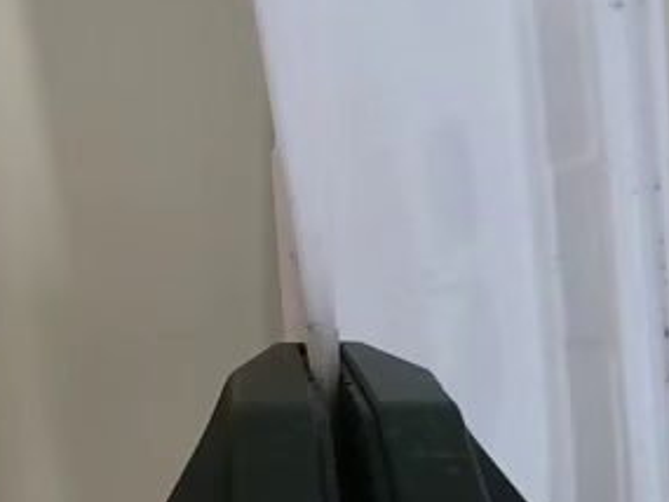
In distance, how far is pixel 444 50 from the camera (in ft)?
0.53

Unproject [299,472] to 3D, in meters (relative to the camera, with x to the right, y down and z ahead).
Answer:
(-0.003, 0.017, 0.069)

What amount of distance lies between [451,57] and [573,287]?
4.7 centimetres

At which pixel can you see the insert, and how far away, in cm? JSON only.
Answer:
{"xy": [465, 195], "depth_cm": 16.0}

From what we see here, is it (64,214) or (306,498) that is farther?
(64,214)

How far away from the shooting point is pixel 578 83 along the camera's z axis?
175 mm

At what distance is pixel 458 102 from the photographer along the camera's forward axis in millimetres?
161

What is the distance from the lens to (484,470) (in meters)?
0.08

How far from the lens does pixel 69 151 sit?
0.623ft

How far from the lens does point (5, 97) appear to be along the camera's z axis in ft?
0.60

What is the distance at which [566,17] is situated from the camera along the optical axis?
176mm

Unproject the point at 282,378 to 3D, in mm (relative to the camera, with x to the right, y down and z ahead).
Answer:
(-5, 12, 84)

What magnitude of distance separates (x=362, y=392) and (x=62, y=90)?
0.440 ft

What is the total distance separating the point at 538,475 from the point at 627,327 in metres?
0.03

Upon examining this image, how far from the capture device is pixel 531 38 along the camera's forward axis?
0.577ft

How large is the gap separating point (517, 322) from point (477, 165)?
0.092ft

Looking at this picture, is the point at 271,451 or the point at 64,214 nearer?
the point at 271,451
